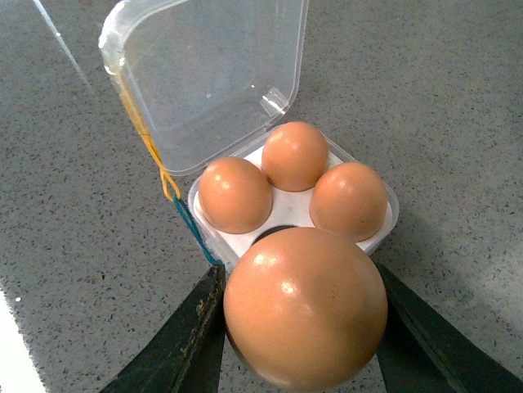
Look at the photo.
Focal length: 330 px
What does the topmost egg measure across, in metres? Just the number.
Answer:
0.039
i need the depth for the topmost egg
Report lengths in metres. Just the number.
Answer:
0.185
